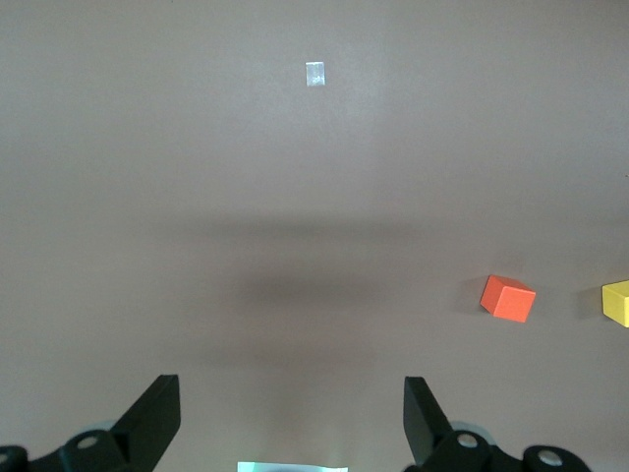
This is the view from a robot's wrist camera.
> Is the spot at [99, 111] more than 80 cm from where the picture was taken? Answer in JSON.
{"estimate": false}
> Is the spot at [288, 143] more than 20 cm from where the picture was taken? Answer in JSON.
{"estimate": true}
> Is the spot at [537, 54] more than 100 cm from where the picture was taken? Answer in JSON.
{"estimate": false}
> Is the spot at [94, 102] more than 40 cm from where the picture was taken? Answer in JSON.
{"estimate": true}
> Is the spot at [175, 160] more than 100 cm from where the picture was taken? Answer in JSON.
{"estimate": false}
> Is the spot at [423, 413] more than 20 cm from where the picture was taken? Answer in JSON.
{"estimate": false}
